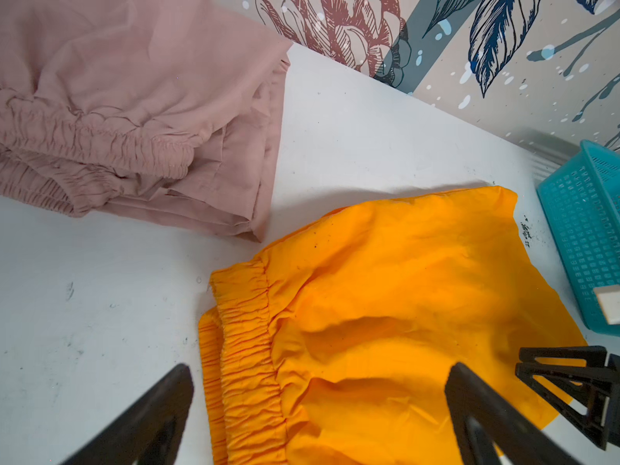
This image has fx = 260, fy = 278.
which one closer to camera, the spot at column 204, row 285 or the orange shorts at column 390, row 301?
the spot at column 204, row 285
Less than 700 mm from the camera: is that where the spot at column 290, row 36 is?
yes
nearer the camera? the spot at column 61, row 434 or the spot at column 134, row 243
the spot at column 61, row 434
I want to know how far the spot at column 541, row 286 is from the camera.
400 mm
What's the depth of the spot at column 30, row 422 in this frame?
179 mm
